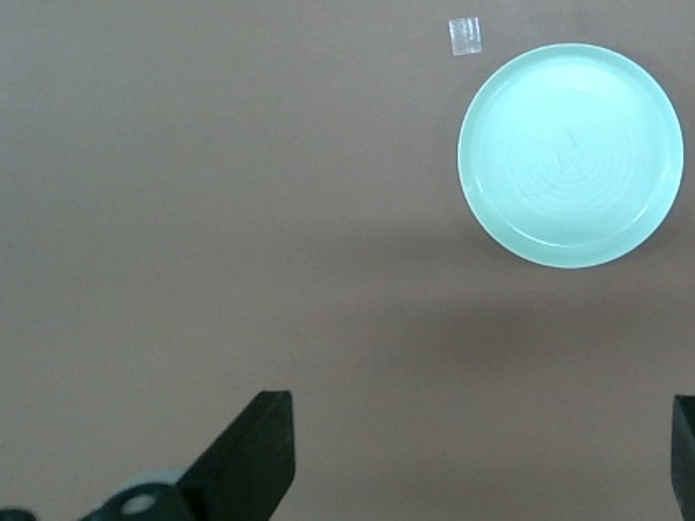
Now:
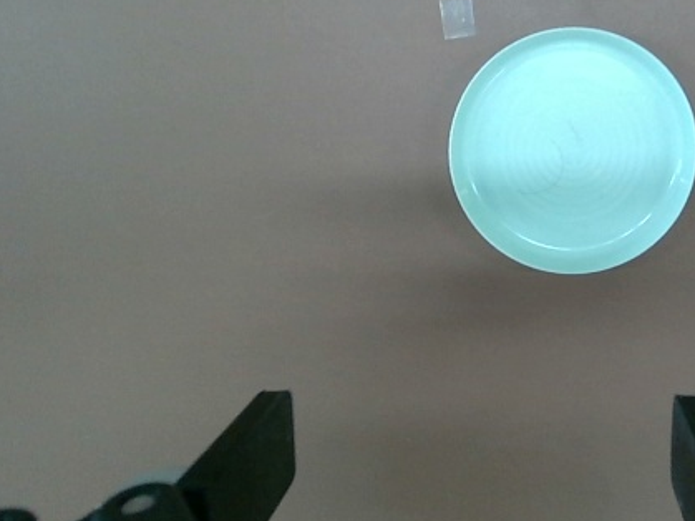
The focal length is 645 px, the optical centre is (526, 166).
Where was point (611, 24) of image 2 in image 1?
[603, 40]
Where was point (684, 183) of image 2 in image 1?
[672, 181]
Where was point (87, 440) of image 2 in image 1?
[121, 431]
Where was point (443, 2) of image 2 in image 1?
[452, 23]
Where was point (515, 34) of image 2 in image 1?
[516, 50]
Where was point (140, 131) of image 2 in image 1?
[178, 142]
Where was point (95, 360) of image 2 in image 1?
[131, 355]
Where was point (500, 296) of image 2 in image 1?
[505, 291]
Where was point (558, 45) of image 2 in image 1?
[555, 60]
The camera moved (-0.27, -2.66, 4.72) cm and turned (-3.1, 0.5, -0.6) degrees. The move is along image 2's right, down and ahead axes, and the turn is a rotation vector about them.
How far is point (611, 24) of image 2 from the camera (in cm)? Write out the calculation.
In image 1: (603, 40)
Lens distortion: small
Without the rotation = (603, 40) rotated by (3.1, -0.5, 0.6) degrees = (600, 4)
Parallax in y = 4 - 24 = -20 px
Pixels from centre = 4 - 166 = -162 px
Depth = (focal length * move down - pixels from centre * move ahead) / parallax = (645 * (-2.66) - (-162) * 4.72) / (-20) = (-1715.7 - (-764.64)) / (-20) = -951.06 / (-20) = 47.6 cm
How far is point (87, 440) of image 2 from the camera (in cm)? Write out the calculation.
In image 1: (121, 431)
Lens distortion: small
Without the rotation = (121, 431) rotated by (3.1, -0.5, 0.6) degrees = (119, 388)
Parallax in y = 388 - 440 = -52 px
Pixels from centre = 388 - 166 = 222 px
Depth = (focal length * move down - pixels from centre * move ahead) / parallax = (645 * (-2.66) - 222 * 4.72) / (-52) = (-1715.7 - 1047.84) / (-52) = -2763.54 / (-52) = 53.1 cm
